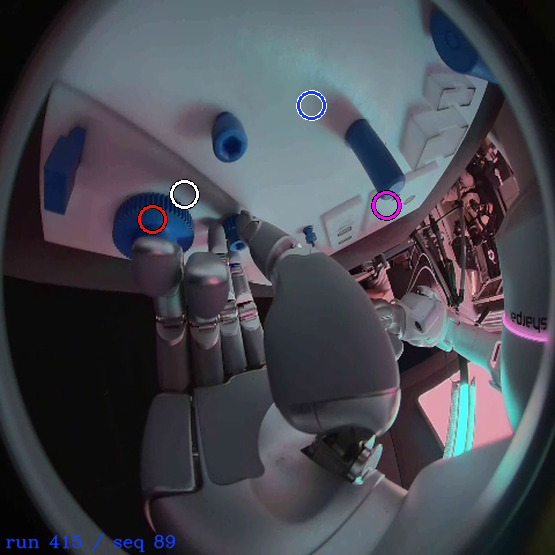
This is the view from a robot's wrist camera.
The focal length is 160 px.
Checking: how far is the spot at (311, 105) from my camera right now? Looks like 5.3 cm.
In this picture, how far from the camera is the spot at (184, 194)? It's 8.6 cm away.
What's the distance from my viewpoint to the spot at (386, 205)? 17.6 cm.
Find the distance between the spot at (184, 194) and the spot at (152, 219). I'd say 2.4 cm.
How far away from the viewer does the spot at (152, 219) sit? 7.7 cm or so.
